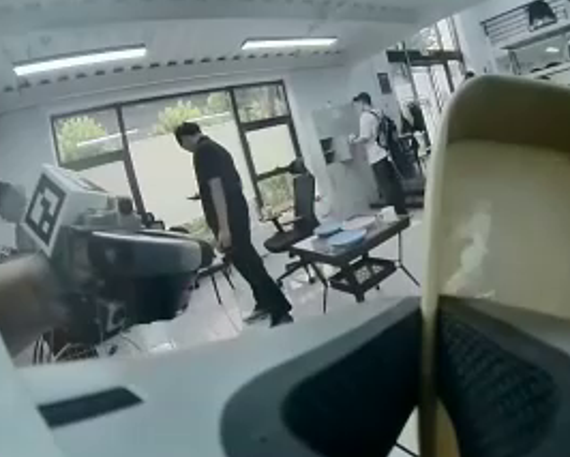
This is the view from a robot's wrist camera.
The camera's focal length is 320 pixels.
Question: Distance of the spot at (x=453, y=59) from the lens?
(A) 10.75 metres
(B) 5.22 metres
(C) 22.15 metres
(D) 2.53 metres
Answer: (B)

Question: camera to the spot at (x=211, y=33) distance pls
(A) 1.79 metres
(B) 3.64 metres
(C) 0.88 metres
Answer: (B)

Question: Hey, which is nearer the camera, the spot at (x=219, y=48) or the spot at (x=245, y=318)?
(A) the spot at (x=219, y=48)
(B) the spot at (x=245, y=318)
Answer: (B)

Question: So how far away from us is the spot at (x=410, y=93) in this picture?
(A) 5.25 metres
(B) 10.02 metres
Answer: (A)

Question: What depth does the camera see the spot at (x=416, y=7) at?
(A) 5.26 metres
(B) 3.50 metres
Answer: (B)

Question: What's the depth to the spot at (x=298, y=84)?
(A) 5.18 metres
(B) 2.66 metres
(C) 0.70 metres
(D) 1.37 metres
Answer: (A)

